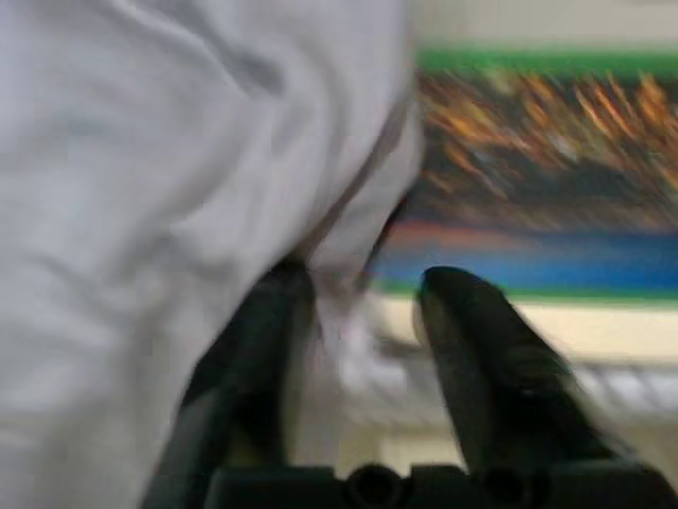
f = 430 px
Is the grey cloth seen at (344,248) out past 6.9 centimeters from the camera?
yes
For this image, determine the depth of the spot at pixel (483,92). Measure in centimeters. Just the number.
13.9
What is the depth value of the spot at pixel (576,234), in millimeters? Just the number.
133
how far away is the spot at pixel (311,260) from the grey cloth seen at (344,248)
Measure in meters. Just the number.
0.011
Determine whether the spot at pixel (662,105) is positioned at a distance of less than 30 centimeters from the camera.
yes
